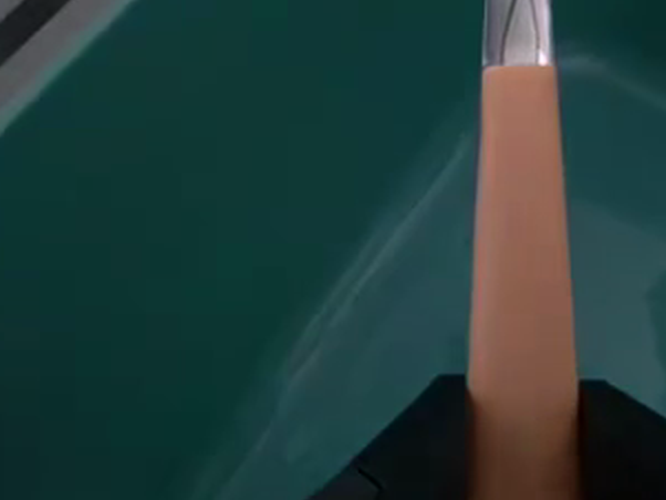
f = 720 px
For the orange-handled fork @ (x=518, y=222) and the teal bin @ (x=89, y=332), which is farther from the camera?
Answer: the teal bin
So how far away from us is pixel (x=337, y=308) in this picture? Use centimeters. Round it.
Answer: 22 centimeters
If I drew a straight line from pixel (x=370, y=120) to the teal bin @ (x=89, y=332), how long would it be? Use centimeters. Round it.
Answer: 9 centimeters
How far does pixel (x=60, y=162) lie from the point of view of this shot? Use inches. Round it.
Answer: 5 inches
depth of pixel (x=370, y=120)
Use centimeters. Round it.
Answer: 20 centimeters
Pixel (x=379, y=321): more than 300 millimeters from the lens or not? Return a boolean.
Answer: false
